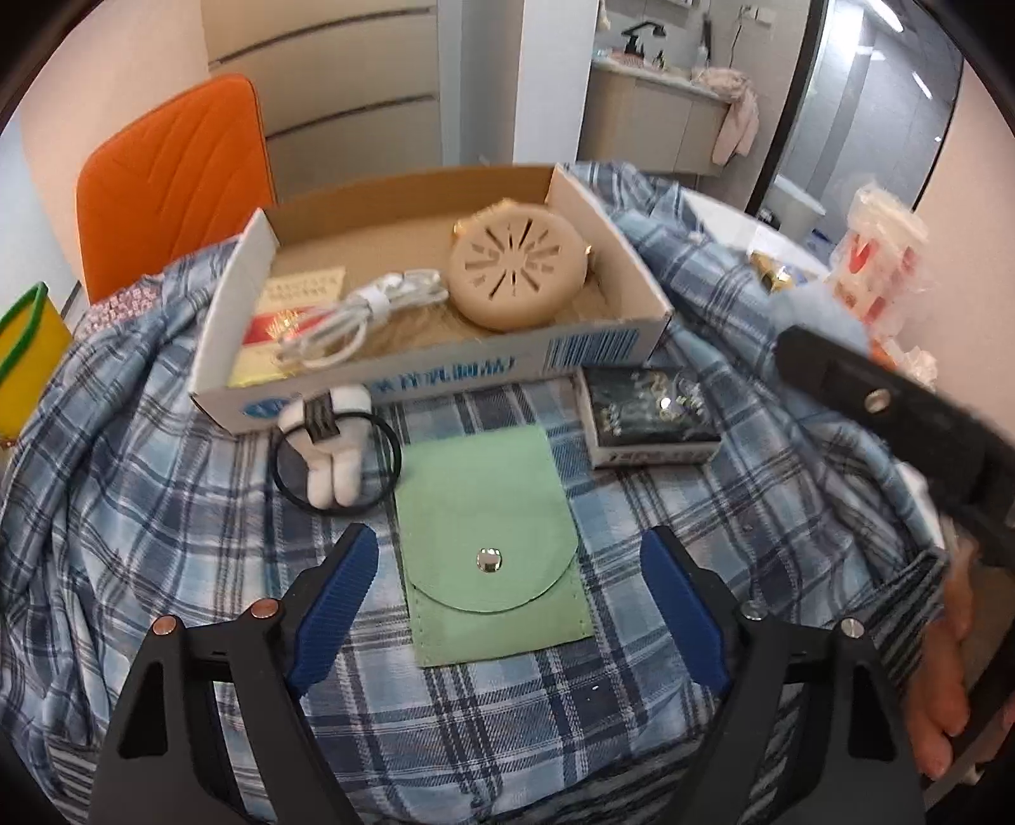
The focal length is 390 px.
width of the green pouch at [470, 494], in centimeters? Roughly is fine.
7 cm
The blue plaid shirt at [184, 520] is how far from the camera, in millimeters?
144 mm
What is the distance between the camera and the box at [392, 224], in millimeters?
267 mm
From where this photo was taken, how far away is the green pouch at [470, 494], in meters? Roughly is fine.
0.16 m
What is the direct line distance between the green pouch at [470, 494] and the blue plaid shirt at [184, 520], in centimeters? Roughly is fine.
15 cm
